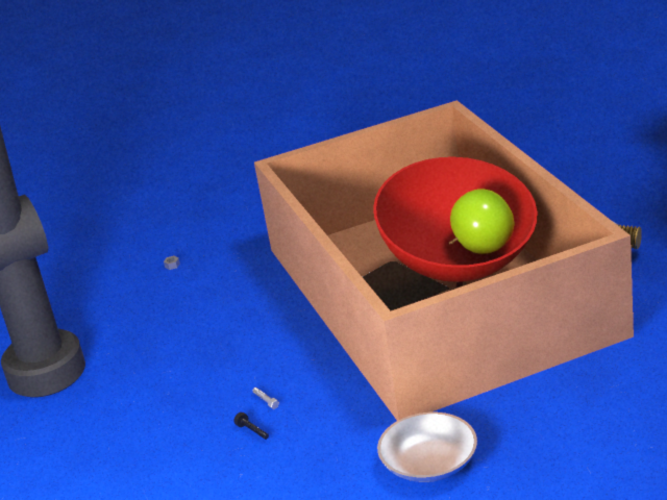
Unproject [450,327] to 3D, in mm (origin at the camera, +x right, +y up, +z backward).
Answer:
(110, -73, -1217)

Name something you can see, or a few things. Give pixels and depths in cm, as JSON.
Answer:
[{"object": "bowl", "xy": [427, 446], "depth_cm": 120.6}, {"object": "bolt", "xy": [244, 421], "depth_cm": 126.9}]

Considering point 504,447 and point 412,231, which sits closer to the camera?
point 504,447

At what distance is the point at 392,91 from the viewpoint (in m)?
1.90

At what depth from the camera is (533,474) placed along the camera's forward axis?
3.801 feet

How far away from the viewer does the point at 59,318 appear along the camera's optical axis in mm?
1498

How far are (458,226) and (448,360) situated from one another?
18.1 cm

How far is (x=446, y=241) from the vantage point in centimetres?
140.7

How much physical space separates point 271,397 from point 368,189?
0.35 meters

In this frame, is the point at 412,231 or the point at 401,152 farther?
the point at 401,152

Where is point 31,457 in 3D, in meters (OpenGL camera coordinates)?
(-0.297, -0.204, -1.285)

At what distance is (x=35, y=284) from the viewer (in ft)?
4.36

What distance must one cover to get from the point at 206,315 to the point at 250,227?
189mm

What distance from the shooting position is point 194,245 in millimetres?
1597

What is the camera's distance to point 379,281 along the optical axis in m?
1.45

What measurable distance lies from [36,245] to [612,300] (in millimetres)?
573

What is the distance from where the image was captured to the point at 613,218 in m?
1.51
